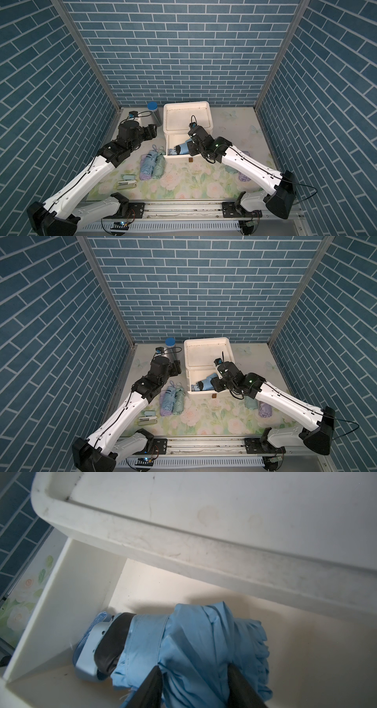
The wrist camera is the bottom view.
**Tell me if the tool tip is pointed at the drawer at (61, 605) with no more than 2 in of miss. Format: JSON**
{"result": false}

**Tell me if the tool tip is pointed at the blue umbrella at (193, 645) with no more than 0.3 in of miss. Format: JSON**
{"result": false}

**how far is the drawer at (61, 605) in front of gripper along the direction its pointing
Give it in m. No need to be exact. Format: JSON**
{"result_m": 0.04}

